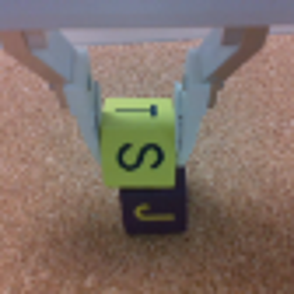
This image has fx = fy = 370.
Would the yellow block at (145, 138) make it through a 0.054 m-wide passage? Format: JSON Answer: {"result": true}
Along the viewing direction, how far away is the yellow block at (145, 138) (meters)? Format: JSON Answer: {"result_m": 0.179}
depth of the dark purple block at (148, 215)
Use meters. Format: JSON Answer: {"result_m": 0.199}
